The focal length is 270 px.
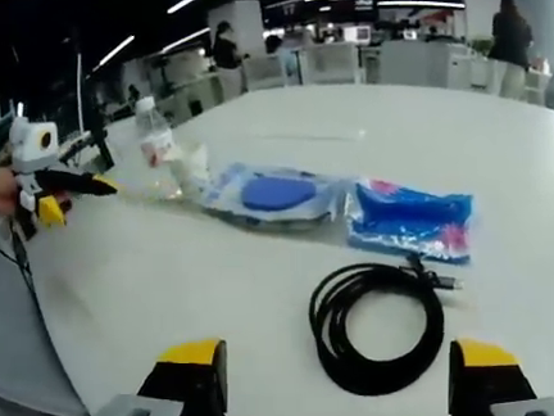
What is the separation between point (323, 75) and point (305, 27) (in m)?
1.21

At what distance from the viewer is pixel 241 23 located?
456.9 centimetres

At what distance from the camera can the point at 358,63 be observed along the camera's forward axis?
2334 millimetres

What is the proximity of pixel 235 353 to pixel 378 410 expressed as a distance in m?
0.12

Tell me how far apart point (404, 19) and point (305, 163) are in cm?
562.0

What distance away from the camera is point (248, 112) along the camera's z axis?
0.87 meters

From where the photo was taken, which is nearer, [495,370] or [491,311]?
[495,370]

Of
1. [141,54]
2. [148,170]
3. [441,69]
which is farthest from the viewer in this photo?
[141,54]

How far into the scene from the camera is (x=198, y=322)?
9.18 inches

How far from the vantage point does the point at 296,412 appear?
14.8 cm

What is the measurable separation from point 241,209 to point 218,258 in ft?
0.25

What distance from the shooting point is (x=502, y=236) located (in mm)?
217

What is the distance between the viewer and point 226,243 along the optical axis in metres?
0.32

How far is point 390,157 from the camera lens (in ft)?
1.34

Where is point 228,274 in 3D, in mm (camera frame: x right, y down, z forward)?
(-52, 68, 278)

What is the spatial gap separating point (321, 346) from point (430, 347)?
0.263 ft

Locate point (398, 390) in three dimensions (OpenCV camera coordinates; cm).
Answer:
(7.6, 12.5, 14.0)

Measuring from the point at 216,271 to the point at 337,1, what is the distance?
3637 mm

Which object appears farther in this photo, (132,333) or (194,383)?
(132,333)

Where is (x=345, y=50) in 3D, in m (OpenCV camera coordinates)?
(0.602, -1.570, 2.312)

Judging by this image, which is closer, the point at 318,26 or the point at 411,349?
the point at 411,349

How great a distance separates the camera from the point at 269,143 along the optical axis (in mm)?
570

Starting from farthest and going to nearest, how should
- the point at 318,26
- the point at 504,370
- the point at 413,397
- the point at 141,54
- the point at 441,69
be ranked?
the point at 141,54 > the point at 318,26 > the point at 441,69 > the point at 413,397 > the point at 504,370
